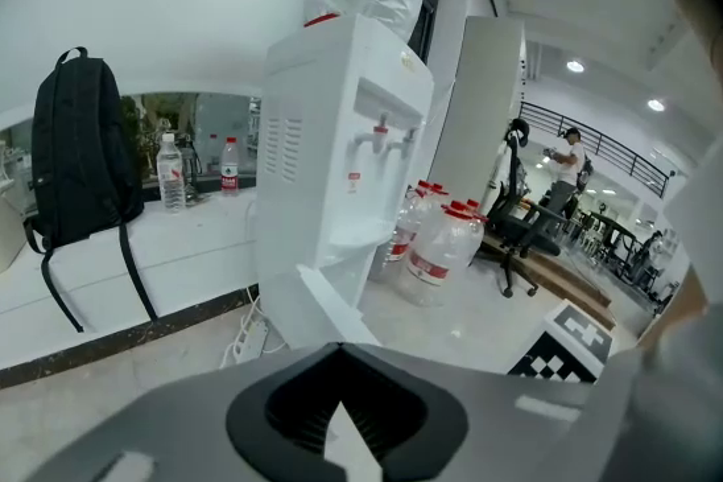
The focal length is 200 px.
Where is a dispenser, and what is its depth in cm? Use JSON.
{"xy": [347, 136], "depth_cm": 28.5}
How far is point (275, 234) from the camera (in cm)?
46.7
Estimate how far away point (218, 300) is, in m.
0.64
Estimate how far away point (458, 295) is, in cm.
108.1
